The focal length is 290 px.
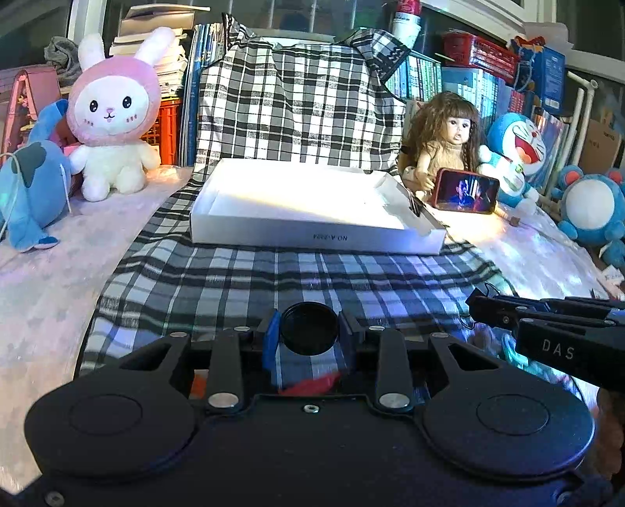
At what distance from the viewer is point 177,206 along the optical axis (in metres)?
0.373

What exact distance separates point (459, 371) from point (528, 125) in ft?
2.367

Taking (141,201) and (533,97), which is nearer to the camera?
(141,201)

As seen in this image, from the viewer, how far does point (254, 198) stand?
0.411 metres

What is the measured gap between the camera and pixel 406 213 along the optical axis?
1.388 ft

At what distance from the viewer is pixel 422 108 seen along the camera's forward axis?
52.1 cm

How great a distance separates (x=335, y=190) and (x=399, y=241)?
0.613 feet

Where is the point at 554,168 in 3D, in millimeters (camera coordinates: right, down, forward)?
(740, -235, 632)

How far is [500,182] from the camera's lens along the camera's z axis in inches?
19.95

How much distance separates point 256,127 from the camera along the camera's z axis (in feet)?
1.582

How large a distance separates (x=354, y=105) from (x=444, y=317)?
0.426 meters

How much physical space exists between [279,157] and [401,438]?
50.4 centimetres

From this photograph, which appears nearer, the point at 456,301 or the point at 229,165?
the point at 456,301

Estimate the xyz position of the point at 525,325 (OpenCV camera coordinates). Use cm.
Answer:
(11.4, 4.2, 12.0)

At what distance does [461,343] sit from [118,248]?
329 millimetres

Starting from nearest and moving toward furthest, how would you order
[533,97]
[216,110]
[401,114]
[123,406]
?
[123,406] < [216,110] < [401,114] < [533,97]

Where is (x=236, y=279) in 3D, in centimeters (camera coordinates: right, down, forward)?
(-6.8, 3.1, 26.2)

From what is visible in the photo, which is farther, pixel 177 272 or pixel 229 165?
pixel 229 165

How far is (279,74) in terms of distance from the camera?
475 mm

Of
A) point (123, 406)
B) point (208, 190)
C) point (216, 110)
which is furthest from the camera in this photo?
point (216, 110)

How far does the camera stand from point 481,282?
11.82 inches

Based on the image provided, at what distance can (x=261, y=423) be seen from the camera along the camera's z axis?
5.3cm

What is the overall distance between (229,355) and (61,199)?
40.4cm
